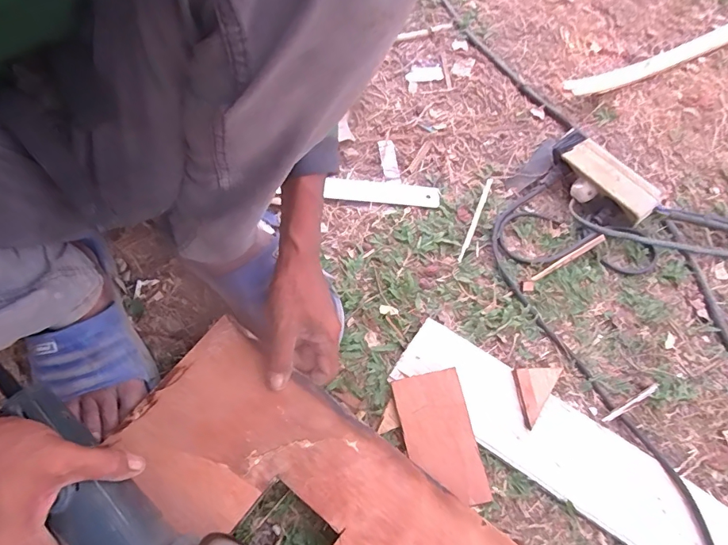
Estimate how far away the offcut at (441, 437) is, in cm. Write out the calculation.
Edge pixels: (431, 372), (470, 506)
True span ~ 15.3 cm
Apparent span = sqrt((470 - 431)**2 + (506 - 372)**2) = 140 px
Focal length ~ 440 px
Depth = focal length * true span / apparent span = 440 * 15.3 / 140 = 48.1 cm
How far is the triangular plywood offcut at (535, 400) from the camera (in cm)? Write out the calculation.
Edge pixels: (532, 368), (532, 429)
True span ~ 7.2 cm
Apparent span = 429 - 368 = 61 px
Depth = focal length * true span / apparent span = 440 * 7.2 / 61 = 51.9 cm
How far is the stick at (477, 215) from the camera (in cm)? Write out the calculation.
Edge pixels: (491, 177), (459, 262)
True span ~ 13.0 cm
Apparent span = sqrt((491 - 459)**2 + (262 - 177)**2) = 91 px
Depth = focal length * true span / apparent span = 440 * 13.0 / 91 = 62.9 cm
